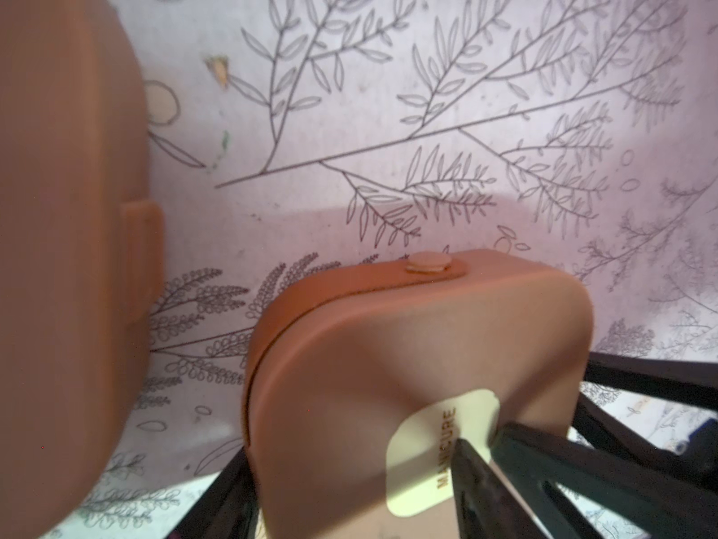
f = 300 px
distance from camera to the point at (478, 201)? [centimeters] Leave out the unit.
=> 9.4
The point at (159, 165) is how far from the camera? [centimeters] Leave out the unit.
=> 6.4
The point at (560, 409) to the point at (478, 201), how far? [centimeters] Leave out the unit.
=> 7.4
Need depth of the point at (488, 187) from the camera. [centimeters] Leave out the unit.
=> 9.4
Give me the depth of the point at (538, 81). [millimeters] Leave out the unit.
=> 90
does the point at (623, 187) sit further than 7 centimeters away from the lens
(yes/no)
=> yes
